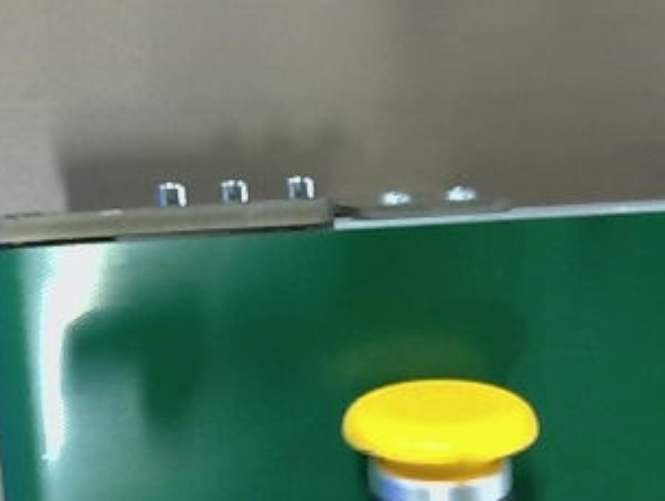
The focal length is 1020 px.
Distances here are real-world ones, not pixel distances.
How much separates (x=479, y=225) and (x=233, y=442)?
7.3 cm

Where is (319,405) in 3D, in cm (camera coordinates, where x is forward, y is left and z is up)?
(22.8, 0.3, -3.5)

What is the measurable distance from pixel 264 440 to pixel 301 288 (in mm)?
35

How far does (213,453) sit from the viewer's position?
0.743 feet

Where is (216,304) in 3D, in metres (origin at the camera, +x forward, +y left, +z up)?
(0.223, 0.026, -0.012)

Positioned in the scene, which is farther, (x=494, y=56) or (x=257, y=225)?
(x=494, y=56)

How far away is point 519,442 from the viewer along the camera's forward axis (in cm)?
22.3

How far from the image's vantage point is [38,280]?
8.57 inches

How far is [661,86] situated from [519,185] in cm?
4.9

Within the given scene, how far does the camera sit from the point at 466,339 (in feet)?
0.75

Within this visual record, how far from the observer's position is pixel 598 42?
296 millimetres

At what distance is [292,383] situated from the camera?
226mm

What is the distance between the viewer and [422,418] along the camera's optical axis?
22.1cm

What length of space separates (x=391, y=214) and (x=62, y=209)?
0.11 meters

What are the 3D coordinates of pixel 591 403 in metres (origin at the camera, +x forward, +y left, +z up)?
(0.234, -0.058, -0.035)

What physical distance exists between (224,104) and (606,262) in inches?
4.55

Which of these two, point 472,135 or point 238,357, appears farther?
point 472,135

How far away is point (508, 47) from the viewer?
0.29 meters

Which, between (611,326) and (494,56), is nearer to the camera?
(611,326)

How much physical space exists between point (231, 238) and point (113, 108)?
0.272ft

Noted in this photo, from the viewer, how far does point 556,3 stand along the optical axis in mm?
293
